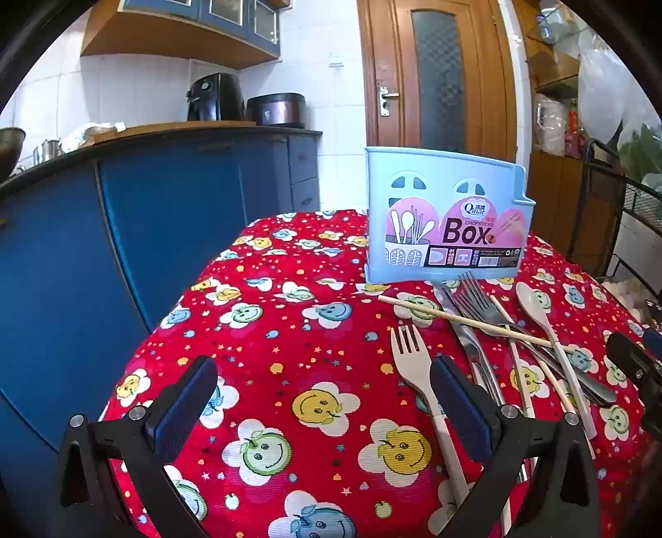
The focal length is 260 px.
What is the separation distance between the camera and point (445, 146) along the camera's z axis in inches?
44.76

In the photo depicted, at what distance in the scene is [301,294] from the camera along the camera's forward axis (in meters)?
0.255

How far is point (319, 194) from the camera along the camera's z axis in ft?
4.836

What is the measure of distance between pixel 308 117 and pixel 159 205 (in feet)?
3.773

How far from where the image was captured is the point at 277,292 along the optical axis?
25.8 cm

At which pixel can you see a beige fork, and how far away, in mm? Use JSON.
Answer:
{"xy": [414, 364], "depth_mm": 161}

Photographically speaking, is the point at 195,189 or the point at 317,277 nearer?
the point at 317,277

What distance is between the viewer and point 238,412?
133 millimetres

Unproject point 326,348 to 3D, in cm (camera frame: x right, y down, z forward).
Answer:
(0.0, 4.6, 18.0)

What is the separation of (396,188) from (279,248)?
0.679ft

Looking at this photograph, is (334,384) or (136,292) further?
(136,292)

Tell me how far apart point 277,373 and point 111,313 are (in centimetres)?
45.1

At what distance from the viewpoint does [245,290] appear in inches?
10.29

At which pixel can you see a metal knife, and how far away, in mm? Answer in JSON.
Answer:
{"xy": [459, 327], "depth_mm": 176}

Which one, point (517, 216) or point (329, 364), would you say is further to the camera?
point (517, 216)

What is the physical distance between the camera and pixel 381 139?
1.217 m

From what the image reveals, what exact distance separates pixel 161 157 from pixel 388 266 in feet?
1.744

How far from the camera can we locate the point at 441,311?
18.9cm

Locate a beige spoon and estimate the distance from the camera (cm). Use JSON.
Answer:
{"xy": [538, 311], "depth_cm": 18.1}

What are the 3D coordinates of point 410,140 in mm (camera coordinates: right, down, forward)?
(457, -778, 1180)

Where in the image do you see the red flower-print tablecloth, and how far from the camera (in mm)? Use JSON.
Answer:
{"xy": [290, 331], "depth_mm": 191}
